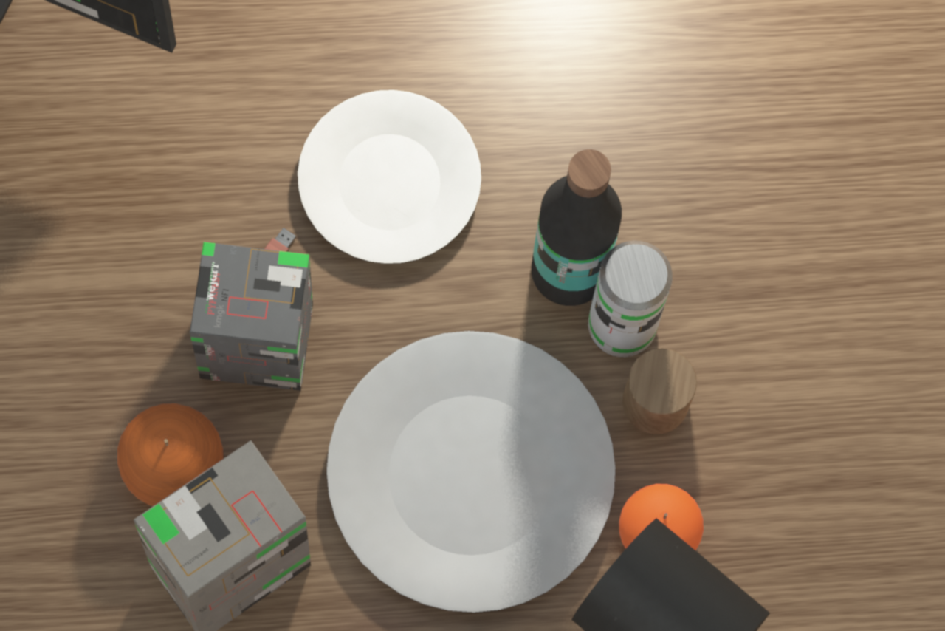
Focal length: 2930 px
**Question:** Let me know the depth of the box at (225, 539). A rough figure will do.
**Answer:** Approximately 2.0 m.

**Question:** Taking depth into account, what's the distance between the bottle at (576, 230) and the box at (225, 539)? A rough figure will do.
**Answer:** Approximately 0.3 m.

**Question:** If I'm looking through this camera, how far away is the plate at (471, 471)? A rough figure will do.
**Answer:** Approximately 2.2 m.

**Question:** What depth does the camera see the bottle at (576, 230) at? A rough figure will do.
**Answer:** Approximately 2.1 m.

**Question:** how far away is the plate at (471, 471) from the spot at (285, 284)
A rough figure will do.
**Answer:** Approximately 0.2 m.

**Question:** From the spot at (711, 67), how far is the spot at (631, 299)? A rough figure will do.
**Answer:** Approximately 0.3 m.

**Question:** How far into the scene is the spot at (711, 67), counting from the camera? A rough figure will do.
**Answer:** Approximately 2.3 m.

**Question:** How far off is the spot at (543, 527) from the spot at (247, 307)? A rough figure will do.
**Answer:** Approximately 0.3 m.

